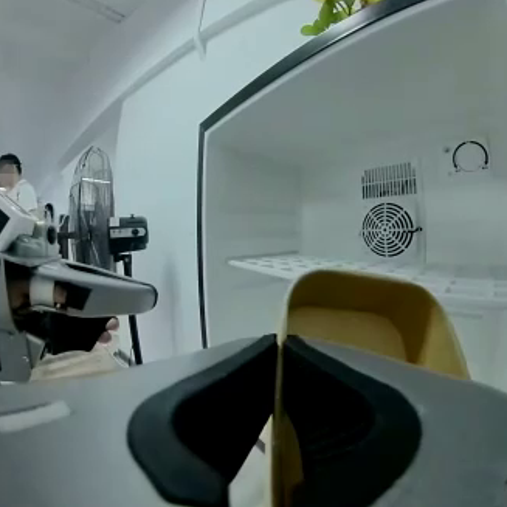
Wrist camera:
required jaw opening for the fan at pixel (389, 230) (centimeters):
8.2
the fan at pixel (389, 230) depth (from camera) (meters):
0.328
